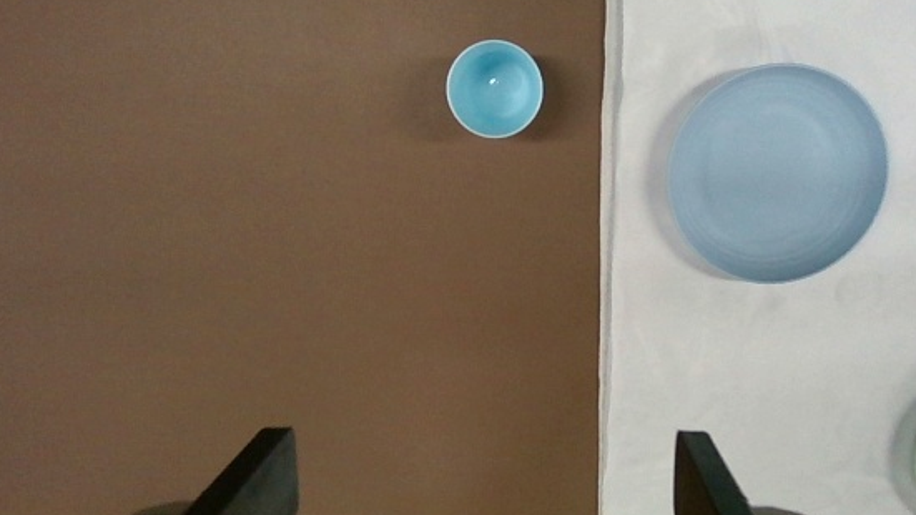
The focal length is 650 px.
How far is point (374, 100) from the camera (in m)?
0.593
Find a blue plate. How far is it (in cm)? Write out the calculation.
Position in the image: (777, 166)
Edge pixels: (698, 252), (856, 93)
Apparent span = √((856 - 698)² + (252 - 93)²) = 224 px
Actual span ≈ 20.1 cm
Depth = focal length × actual span / apparent span = 650 × 20.1 / 224 = 58.3 cm
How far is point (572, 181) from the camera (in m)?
0.603
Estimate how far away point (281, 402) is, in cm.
64.8
